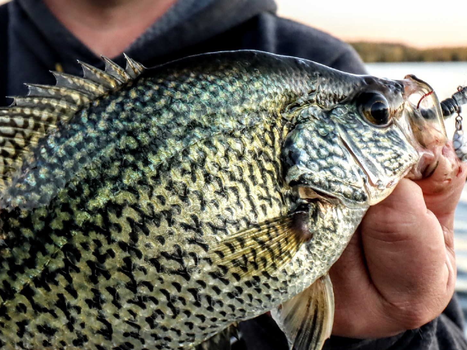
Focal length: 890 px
The estimated depth of the fishing jig at 459,132 from the camera is 48.3 centimeters.
